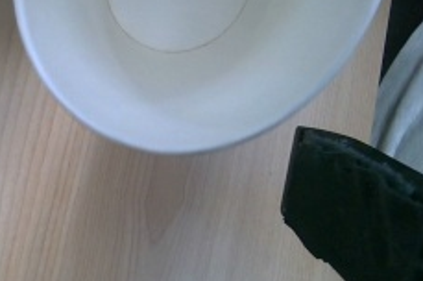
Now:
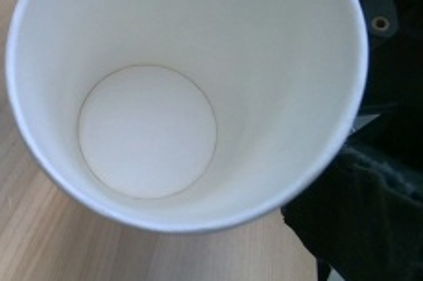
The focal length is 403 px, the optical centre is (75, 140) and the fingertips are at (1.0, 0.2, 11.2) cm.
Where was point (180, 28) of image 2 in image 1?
out of view
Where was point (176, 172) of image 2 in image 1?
[207, 22]
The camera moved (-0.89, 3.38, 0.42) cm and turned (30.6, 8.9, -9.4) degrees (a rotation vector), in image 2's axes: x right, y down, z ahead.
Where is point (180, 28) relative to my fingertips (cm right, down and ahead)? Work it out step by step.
Same point in image 1: out of view, so can't triangulate
Depth ≈ 11.5 cm
Right of the camera = (x - centre x) * depth / focal length = (180 - 75) * 11.5 / 403 = 3.0 cm
Down from the camera = (y - centre y) * depth / focal length = (28 - 140) * 11.5 / 403 = -3.2 cm
Offset = (right, down, depth) - fingertips = (3.0, -3.2, 11.5) - (1.0, 0.2, 11.2) = (2.0, -3.4, 0.3) cm
Between the fingers? no
